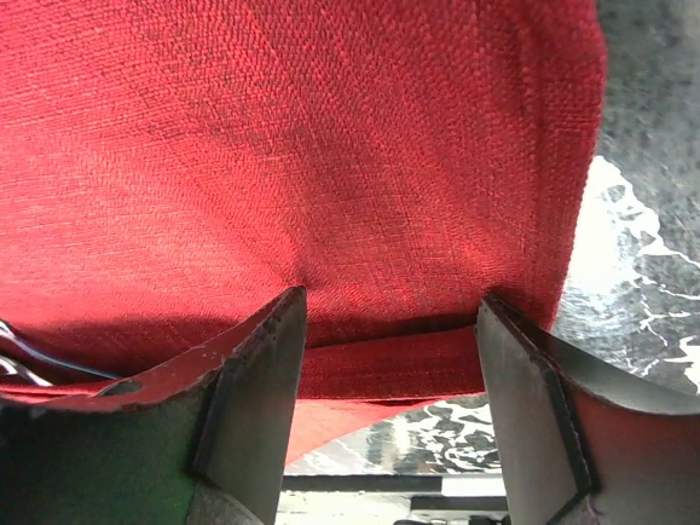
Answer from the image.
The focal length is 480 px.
Query: How far are the fingers' ends from the cloth located at column 360, row 125 (cm)?
Result: About 7 cm straight-line.
